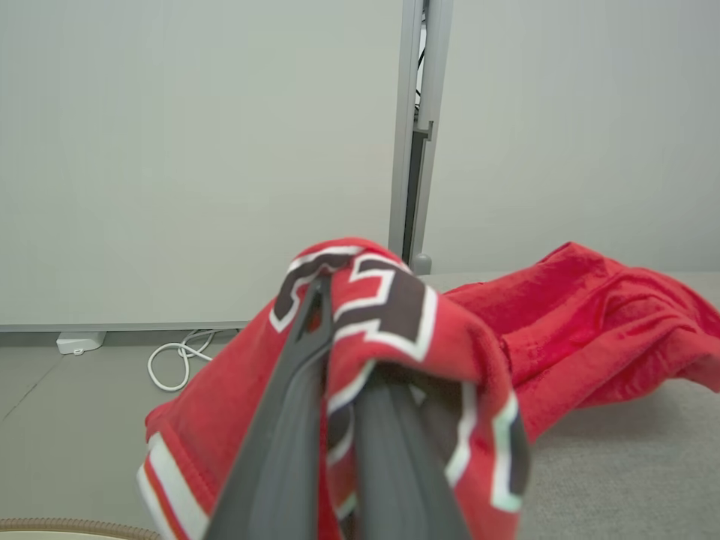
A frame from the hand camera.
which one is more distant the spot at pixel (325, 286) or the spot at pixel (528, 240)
The spot at pixel (528, 240)
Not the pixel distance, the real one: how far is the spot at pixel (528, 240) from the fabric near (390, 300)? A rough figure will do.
78 centimetres
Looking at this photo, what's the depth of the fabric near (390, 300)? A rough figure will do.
7 centimetres
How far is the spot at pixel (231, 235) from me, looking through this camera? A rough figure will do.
72 centimetres
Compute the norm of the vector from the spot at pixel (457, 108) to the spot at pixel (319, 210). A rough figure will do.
30 centimetres
